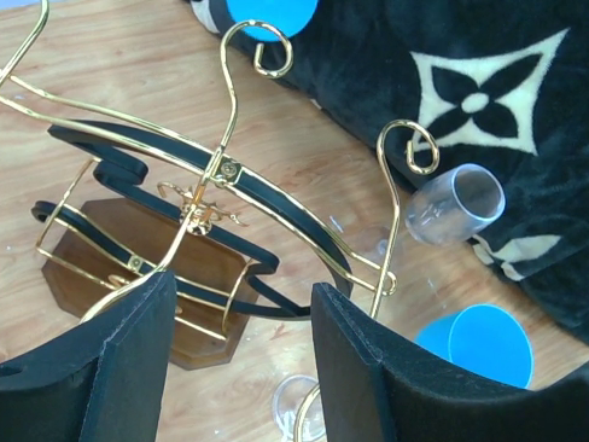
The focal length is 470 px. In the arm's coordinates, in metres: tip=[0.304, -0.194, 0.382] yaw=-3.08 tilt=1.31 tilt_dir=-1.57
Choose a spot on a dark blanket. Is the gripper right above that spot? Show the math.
Dark blanket: pixel (489, 46)
Spot straight below the gripper: (158, 392)
Offset right in the picture ≈ 0.262 m
Offset up in the picture ≈ 0.300 m
Picture right, in the arm's axes = (cos(yaw), sin(yaw)) = (cos(-3.08), sin(-3.08)) = (-0.998, -0.062)
Picture up, in the arm's axes = (-sin(yaw), cos(yaw)) = (0.062, -0.998)
Move = offset right · picture right + offset up · picture up = 0.262 · (-0.998, -0.062) + 0.300 · (0.062, -0.998) = (-0.243, -0.316) m
Target = tip + move = (0.304, -0.194) + (-0.243, -0.316) = (0.061, -0.510) m
Distance to move = √((-0.243)² + (-0.316)²) = 0.399 m
Lined up (within 0.02 m)? 0.399 ≥ 0.02, so no
